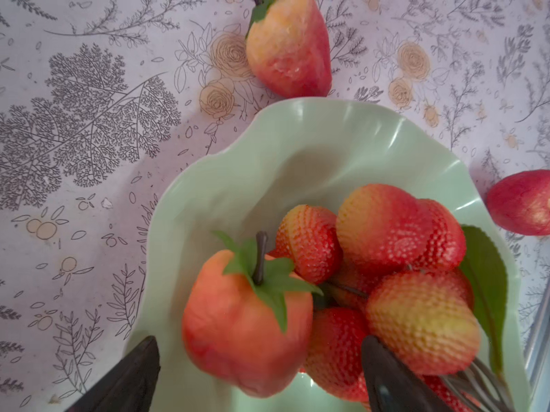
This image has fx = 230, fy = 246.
The strawberry at pixel (x=336, y=350) is how far from the camera?
Answer:
About 10.1 centimeters.
From this vantage point, how far off is point (x=135, y=232)?
Answer:
It's 14.8 centimeters away.
I'm wondering how far the strawberry at pixel (x=336, y=350) is from point (x=414, y=224).
Answer:
Estimated: 6.2 centimeters.
What is the distance between the camera and point (x=156, y=68)?
Answer:
It's 16.8 centimeters away.
Guess how far point (x=185, y=339) is from the lens.
Answer:
Estimated at 8.9 centimeters.
Range to point (x=420, y=387)?
Answer:
Depth: 6.6 centimeters.
quick check: point (x=414, y=224) or point (x=457, y=117) closer to cam?
Answer:
It's point (x=414, y=224).
